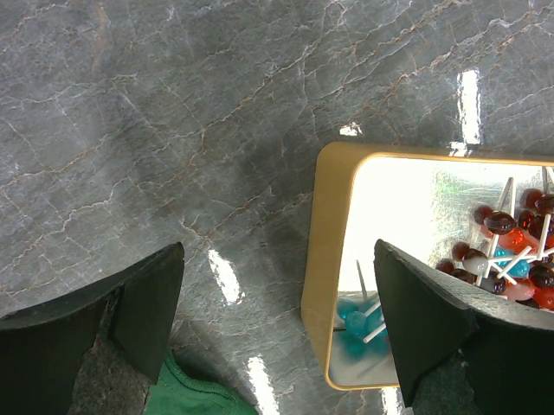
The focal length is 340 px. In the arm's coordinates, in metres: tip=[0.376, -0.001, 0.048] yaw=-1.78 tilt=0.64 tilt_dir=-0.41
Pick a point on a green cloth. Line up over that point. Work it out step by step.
Green cloth: at (177, 395)
Going straight down, the gripper lands at: (269, 226)
Gap right in the image ≈ -0.051 m
Gap up in the image ≈ -0.077 m
Image right, in the arm's axes = (cos(yaw), sin(yaw)) = (cos(-1.78), sin(-1.78)) = (-0.208, -0.978)
Image up, in the arm's axes = (-sin(yaw), cos(yaw)) = (0.978, -0.208)
Move = gap right × image right + gap up × image up = -0.051 × (-0.208, -0.978) + (-0.077) × (0.978, -0.208) = (-0.065, 0.066) m
Target = tip + move = (0.376, -0.001) + (-0.065, 0.066) = (0.311, 0.065) m
Length of the move = √((-0.065)² + 0.066²) = 0.093 m
Lined up already (within 0.02 m)? 0.093 ≥ 0.02, so no
